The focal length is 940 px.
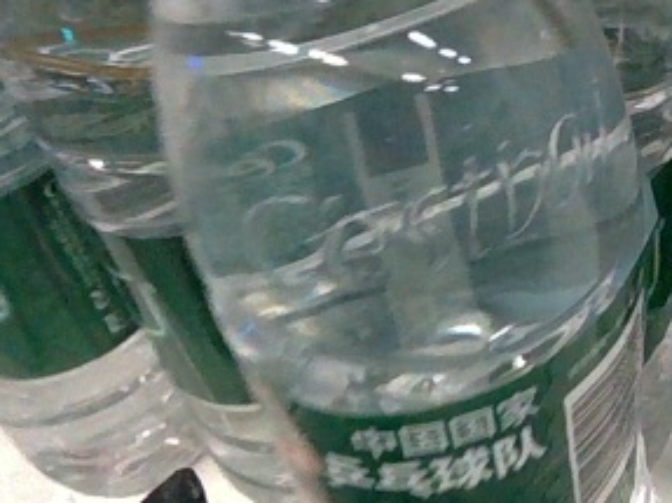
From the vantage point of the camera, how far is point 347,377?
0.355 ft

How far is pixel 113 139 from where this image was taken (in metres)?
0.186

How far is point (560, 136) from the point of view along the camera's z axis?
101 millimetres

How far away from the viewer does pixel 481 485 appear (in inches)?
4.50

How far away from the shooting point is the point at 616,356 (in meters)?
0.117

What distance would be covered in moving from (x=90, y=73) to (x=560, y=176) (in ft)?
0.349

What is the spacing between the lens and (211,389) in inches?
9.07

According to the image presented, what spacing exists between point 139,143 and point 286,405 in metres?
0.085

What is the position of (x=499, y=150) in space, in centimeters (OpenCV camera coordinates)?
(1.8, -1.1, 9.9)

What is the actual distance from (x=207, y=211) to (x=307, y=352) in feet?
0.066

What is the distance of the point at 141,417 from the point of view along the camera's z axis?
0.894ft

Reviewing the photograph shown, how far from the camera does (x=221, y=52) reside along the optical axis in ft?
0.338

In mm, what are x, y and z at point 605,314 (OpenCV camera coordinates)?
(33, 8, 111)

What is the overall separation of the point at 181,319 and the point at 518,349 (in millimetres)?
120

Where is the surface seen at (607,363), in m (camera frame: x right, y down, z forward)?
(0.035, 0.014, 0.115)

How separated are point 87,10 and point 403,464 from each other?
10.5cm

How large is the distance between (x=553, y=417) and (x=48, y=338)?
16.6 centimetres

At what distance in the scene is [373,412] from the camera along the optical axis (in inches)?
4.26
